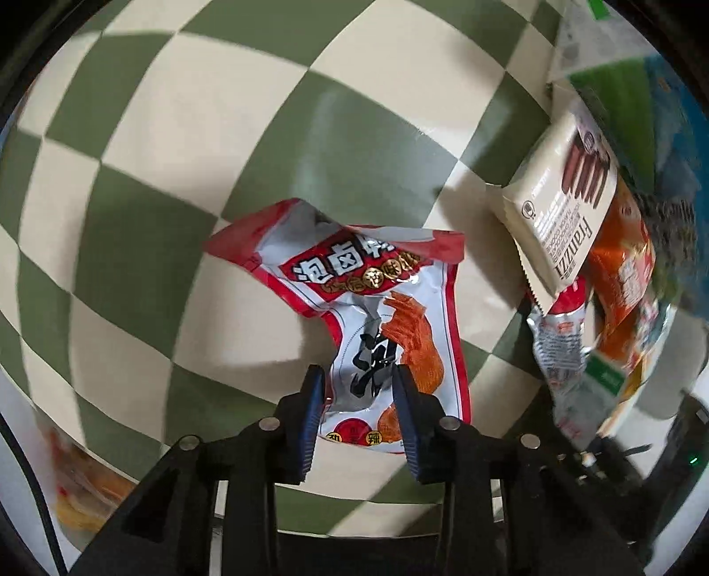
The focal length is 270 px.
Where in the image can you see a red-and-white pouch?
[376,310]

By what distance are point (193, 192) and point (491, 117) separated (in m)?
0.136

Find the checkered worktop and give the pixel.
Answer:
(177,133)

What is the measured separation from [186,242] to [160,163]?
3.6 centimetres

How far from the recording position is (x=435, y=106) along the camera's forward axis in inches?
3.64

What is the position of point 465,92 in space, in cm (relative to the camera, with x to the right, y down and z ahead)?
(5.0, -9.5, 9.1)

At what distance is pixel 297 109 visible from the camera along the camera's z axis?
8.4 centimetres

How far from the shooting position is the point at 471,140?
101mm

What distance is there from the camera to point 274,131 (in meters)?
0.086

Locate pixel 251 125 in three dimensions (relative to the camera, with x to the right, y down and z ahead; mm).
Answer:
(-40, -66, 83)

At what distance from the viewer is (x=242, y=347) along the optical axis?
112 millimetres

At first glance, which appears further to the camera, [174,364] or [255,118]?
[174,364]

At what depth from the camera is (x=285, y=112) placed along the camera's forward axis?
0.084m

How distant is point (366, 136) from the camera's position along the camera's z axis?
9.3 centimetres

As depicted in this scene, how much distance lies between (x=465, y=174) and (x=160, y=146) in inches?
5.15

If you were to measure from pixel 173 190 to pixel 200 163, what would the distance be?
0.051 ft

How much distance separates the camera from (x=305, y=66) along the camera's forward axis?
7.7 cm
